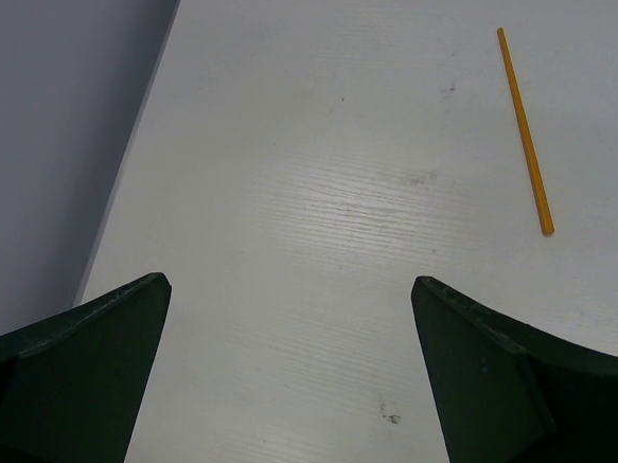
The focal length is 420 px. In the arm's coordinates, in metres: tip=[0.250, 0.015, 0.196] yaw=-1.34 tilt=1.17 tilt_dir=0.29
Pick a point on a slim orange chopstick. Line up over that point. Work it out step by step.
Slim orange chopstick: pixel (524, 132)
Spot straight below the gripper: (335, 322)
Error right in the picture ≈ 0.158 m
Error up in the picture ≈ 0.148 m
Picture right, in the arm's axes = (cos(yaw), sin(yaw)) = (cos(-1.34), sin(-1.34)) = (0.229, -0.973)
Picture up, in the arm's axes = (-sin(yaw), cos(yaw)) = (0.973, 0.229)
Move = error right × picture right + error up × picture up = 0.158 × (0.229, -0.973) + 0.148 × (0.973, 0.229) = (0.180, -0.120) m
New position = tip + move = (0.250, 0.015) + (0.180, -0.120) = (0.430, -0.105) m
Distance to move = √(0.180² + (-0.120)²) = 0.216 m
Lined up to begin with (within 0.02 m)? 0.216 ≥ 0.02, so no
